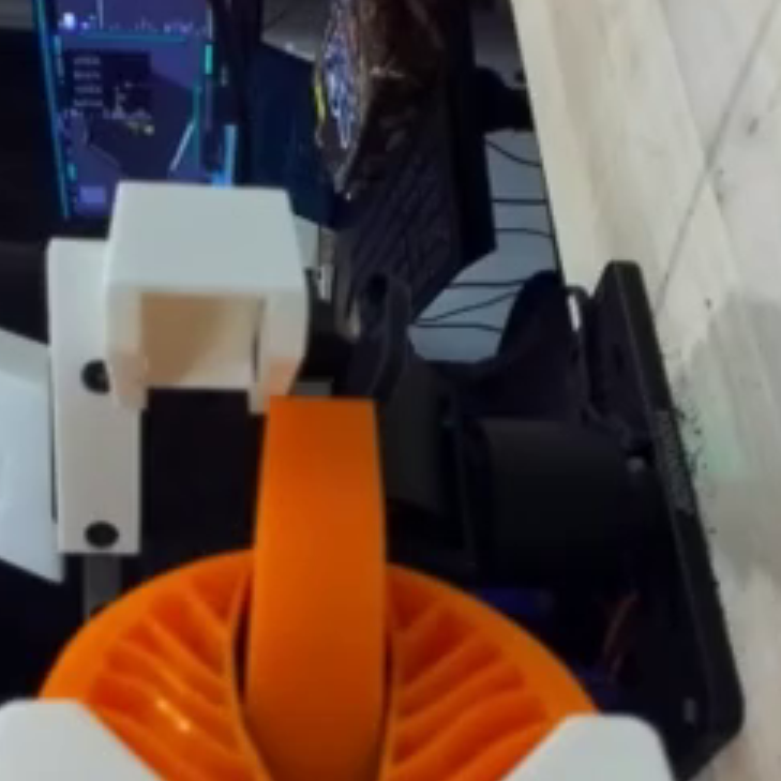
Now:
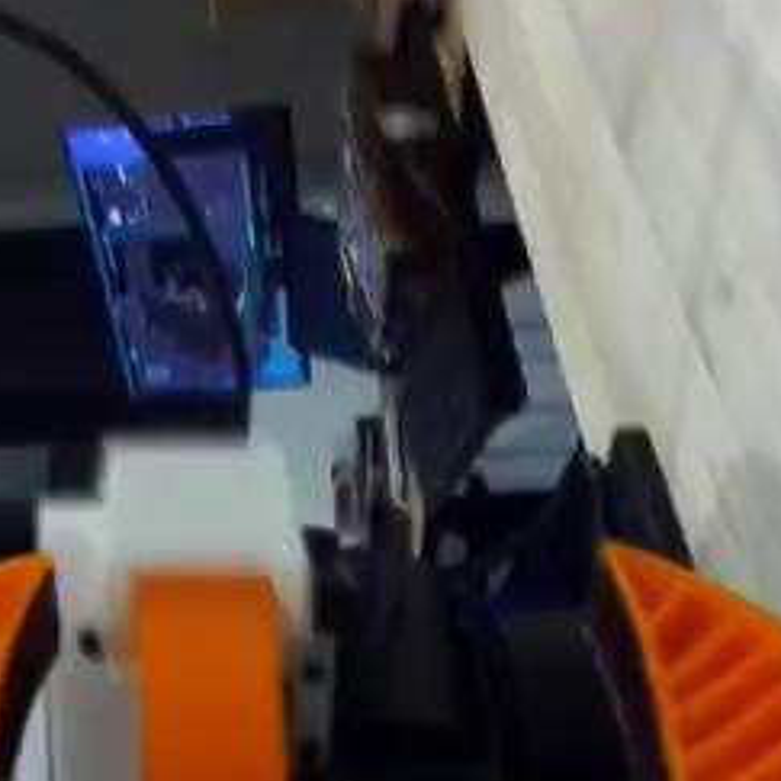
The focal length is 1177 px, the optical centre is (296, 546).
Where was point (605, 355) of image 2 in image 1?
[602, 191]
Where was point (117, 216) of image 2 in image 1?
[71, 21]
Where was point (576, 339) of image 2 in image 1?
[571, 175]
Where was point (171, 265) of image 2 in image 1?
[121, 83]
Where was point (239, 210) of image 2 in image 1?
[200, 33]
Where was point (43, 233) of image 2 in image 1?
out of view
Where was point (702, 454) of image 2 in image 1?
[697, 288]
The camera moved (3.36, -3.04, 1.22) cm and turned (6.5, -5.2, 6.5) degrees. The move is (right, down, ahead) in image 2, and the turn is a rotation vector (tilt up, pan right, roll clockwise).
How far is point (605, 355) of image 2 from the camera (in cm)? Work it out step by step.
In image 1: (602, 191)
Lens distortion: small
Without the rotation = (602, 191) rotated by (-6.5, 5.2, -6.5) degrees = (673, 287)
Shift in x = 673 − 605 = 68 px
Pixels from centre = 673 − 296 = 377 px
Depth = (focal length × move right − pixels from centre × move ahead) ÷ shift = (1177 × 3.36 − 377 × 1.22) ÷ 68 = (3954.72 − 459.94) ÷ 68 = 3494.78 ÷ 68 = 51.4 cm
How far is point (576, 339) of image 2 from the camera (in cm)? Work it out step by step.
In image 1: (571, 175)
Lens distortion: small
Without the rotation = (571, 175) rotated by (-6.5, 5.2, -6.5) degrees = (640, 276)
Shift in x = 640 − 576 = 64 px
Pixels from centre = 640 − 296 = 344 px
Depth = (focal length × move right − pixels from centre × move ahead) ÷ shift = (1177 × 3.36 − 344 × 1.22) ÷ 64 = (3954.72 − 419.68) ÷ 64 = 3535.04 ÷ 64 = 55.2 cm
